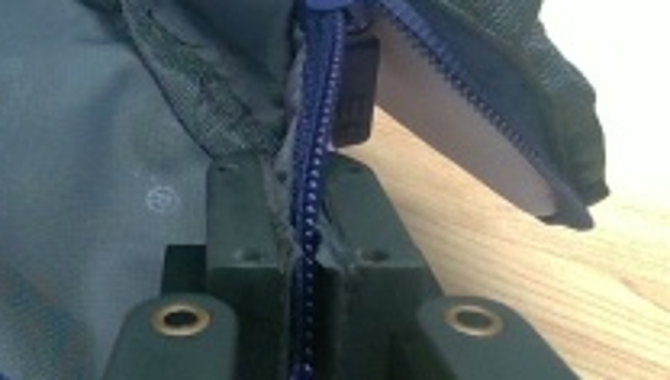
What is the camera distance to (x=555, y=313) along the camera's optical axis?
0.214 m

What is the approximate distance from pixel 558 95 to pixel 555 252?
116 mm

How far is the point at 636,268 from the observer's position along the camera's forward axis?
0.743 ft

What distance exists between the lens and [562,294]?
8.62 inches

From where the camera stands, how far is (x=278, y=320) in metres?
0.079

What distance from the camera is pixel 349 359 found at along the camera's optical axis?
7.9cm

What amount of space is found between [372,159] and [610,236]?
7.8 cm

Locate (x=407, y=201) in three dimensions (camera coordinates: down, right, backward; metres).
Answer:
(0.004, 0.023, -0.239)

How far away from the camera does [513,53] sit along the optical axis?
0.419ft

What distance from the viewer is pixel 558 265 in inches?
8.90

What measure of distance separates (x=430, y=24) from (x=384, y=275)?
70mm

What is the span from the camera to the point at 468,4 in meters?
0.132

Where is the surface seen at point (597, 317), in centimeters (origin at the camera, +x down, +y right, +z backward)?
(3.6, 7.3, -21.5)

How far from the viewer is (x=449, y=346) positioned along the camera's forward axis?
6.9 cm

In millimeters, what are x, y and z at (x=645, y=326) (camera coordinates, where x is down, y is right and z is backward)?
(38, 86, -214)
